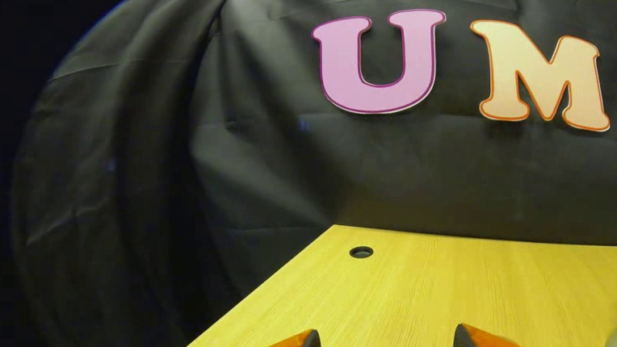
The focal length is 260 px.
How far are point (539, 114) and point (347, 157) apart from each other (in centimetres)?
46.2

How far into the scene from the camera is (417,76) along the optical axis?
0.497m

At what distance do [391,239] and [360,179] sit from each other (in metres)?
0.177

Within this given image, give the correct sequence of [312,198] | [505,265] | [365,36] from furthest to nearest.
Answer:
[312,198]
[365,36]
[505,265]

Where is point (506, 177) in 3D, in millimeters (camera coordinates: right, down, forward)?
(420, -10, 439)

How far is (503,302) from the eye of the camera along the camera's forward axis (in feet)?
0.815

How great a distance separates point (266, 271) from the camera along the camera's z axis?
785 millimetres

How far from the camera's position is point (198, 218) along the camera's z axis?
30.58 inches

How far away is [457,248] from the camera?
451 mm

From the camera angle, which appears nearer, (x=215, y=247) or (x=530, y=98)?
(x=530, y=98)

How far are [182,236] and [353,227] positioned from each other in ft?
1.691

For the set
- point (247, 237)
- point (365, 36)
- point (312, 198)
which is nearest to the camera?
point (365, 36)

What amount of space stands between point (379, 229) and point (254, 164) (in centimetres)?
39.2

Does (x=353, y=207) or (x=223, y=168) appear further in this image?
(x=223, y=168)

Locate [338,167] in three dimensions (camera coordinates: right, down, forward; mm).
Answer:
(72, -17, 625)

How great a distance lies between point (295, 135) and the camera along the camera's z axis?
2.154ft

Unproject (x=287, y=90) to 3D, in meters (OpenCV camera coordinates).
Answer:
(-0.065, -0.240, 0.638)

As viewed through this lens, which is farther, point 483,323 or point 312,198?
point 312,198

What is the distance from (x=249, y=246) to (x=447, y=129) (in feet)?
2.201

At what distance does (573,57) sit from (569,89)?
0.112 meters

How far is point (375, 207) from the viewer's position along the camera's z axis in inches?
23.87

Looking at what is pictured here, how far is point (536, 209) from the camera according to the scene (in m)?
0.406

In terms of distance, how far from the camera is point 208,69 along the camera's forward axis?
28.51 inches
